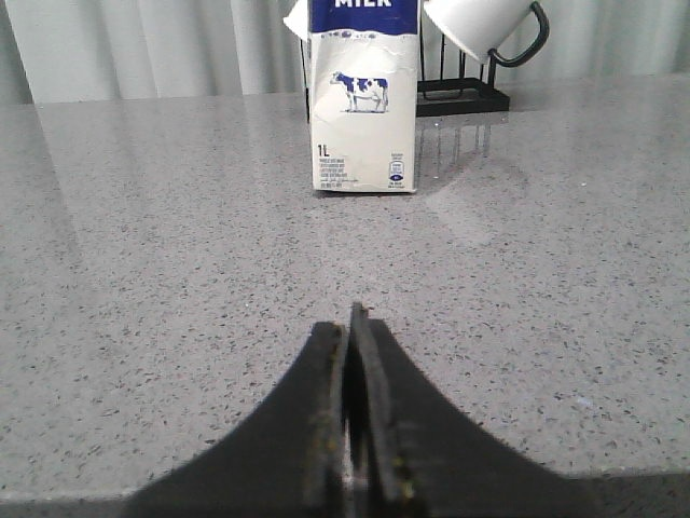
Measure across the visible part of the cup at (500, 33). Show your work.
Actual size ~ 10.1 cm
Edge pixels: (444, 33), (548, 33)
Size in pixels = 548 - 444 = 104 px
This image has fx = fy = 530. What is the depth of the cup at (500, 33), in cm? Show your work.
Depth = focal length * actual size / size in pixels = 530 * 10.1 / 104 = 51.5 cm
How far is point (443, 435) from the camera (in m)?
0.07
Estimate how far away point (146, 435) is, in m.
0.20
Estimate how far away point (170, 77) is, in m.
0.74
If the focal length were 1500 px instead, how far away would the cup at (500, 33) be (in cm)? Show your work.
Depth = focal length * actual size / size in pixels = 1500 * 10.1 / 104 = 145.7 cm
